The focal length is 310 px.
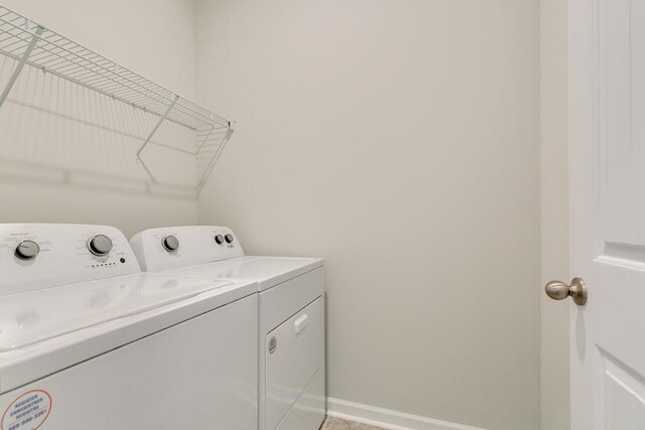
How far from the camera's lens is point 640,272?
0.47 meters

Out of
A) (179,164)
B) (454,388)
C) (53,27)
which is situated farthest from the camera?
(179,164)

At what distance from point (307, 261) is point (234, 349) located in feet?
2.17

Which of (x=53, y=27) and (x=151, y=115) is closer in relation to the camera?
(x=53, y=27)

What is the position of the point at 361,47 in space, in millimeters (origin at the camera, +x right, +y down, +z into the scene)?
(194, -836, 1528)

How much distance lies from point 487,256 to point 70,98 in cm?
186

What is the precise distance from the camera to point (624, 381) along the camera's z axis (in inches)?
20.2

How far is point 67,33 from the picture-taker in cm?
120

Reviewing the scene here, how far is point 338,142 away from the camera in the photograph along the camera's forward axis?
1.57m

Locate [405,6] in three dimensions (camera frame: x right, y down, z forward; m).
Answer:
(0.39, -0.99, 1.45)

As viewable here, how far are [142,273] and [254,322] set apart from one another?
501mm

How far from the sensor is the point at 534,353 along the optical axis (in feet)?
4.16

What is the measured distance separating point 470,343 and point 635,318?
39.1 inches

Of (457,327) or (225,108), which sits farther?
(225,108)

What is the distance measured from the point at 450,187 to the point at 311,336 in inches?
36.3

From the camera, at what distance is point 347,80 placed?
1.55 metres

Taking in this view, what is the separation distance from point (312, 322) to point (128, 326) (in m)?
0.92

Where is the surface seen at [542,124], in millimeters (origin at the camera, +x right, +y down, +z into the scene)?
(883, -364, 1228)

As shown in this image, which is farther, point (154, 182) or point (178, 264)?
point (154, 182)

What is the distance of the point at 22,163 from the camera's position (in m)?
1.09

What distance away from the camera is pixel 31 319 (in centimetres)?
58

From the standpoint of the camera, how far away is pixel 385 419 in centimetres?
149

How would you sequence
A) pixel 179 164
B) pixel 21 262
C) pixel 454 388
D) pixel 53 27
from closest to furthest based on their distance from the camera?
pixel 21 262 < pixel 53 27 < pixel 454 388 < pixel 179 164
